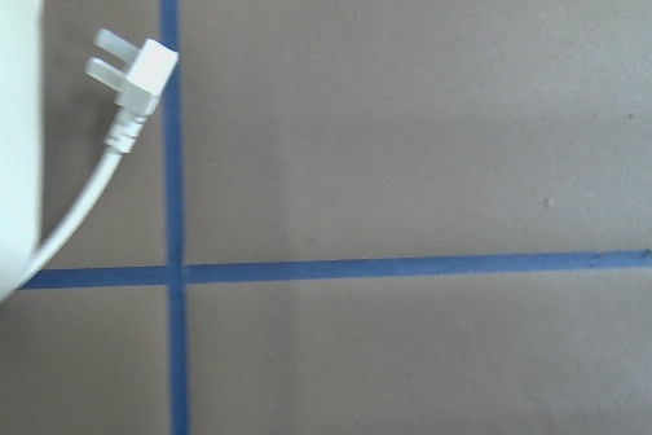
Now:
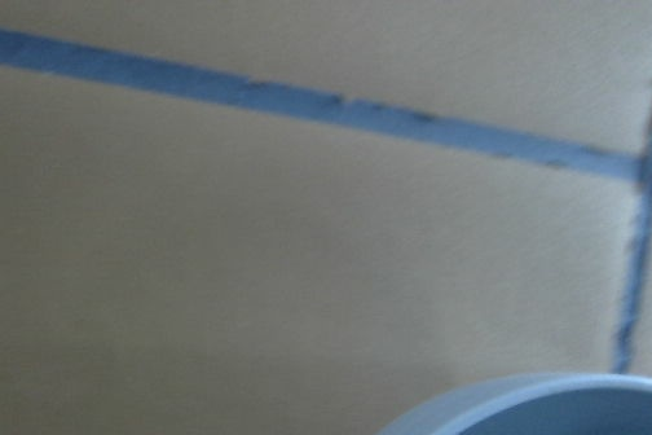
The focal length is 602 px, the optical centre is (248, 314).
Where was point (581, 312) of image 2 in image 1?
out of view
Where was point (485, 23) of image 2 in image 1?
out of view
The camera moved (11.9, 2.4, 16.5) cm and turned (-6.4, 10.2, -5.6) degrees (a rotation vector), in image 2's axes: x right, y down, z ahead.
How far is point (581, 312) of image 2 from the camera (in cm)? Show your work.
In image 1: out of view, so can't triangulate
Depth by eye ≈ 22.9 cm
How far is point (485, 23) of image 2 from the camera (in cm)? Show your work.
In image 1: out of view, so can't triangulate
Depth by eye ≈ 21.1 cm
